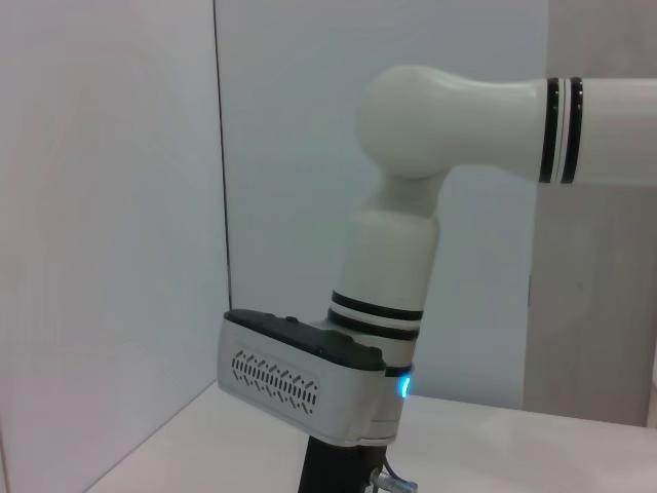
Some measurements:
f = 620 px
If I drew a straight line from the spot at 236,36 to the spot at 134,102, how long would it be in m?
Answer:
0.196
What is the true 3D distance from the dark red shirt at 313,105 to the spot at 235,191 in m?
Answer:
No dark red shirt in this image.
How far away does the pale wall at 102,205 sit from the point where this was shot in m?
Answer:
0.600
